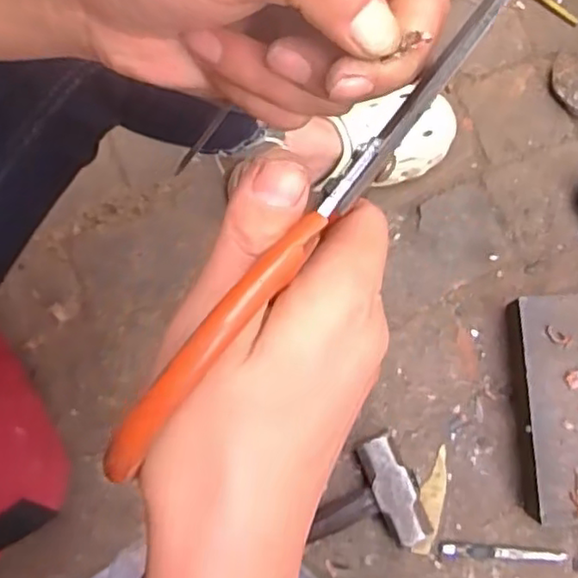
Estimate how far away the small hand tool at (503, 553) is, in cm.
64.6
